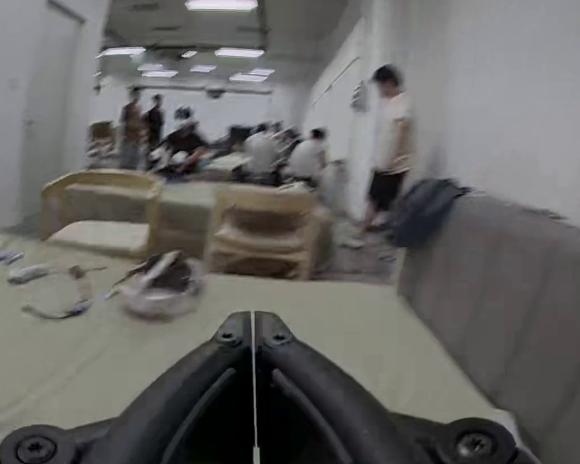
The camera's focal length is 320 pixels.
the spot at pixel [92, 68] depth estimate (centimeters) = 306
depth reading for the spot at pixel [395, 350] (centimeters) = 74
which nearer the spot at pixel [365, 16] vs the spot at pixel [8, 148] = spot at pixel [8, 148]
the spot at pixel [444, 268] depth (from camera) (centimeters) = 78
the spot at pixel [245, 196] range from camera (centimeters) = 148
